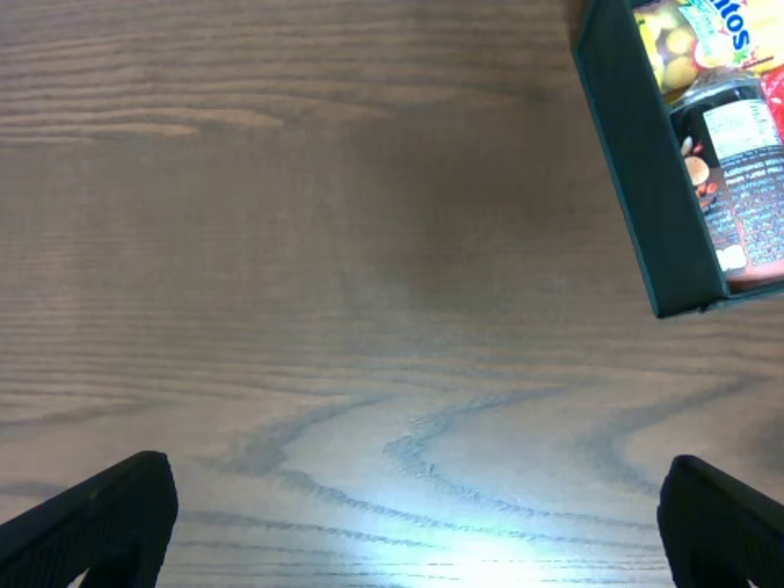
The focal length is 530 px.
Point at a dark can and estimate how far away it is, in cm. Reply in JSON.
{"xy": [765, 239], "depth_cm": 24.6}
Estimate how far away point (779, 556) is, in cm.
6.3
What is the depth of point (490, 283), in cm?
32.6
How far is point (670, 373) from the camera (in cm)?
31.0
